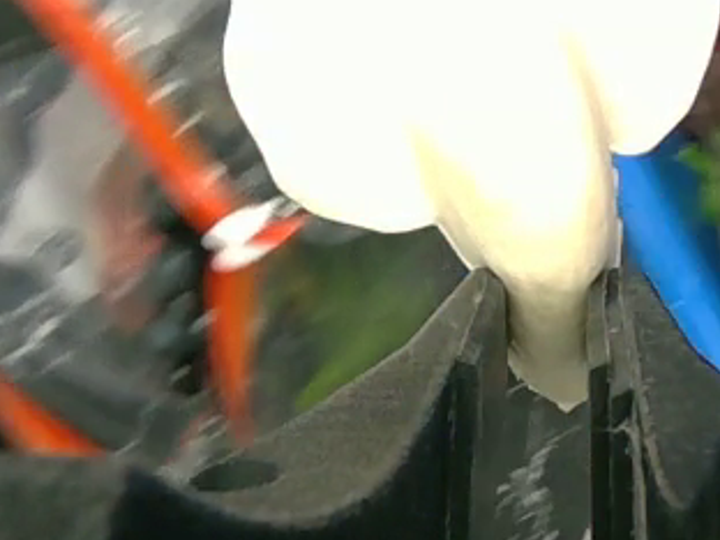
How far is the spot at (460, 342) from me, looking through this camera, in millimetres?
Roughly 110 mm.
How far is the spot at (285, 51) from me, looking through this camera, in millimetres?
Roughly 159 mm.
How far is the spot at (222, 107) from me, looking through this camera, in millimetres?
Roughly 290 mm.
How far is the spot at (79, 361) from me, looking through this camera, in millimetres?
Roughly 332 mm.
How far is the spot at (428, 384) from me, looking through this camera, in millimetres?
Roughly 97 mm.
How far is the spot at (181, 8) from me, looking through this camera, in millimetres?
Roughly 297 mm.
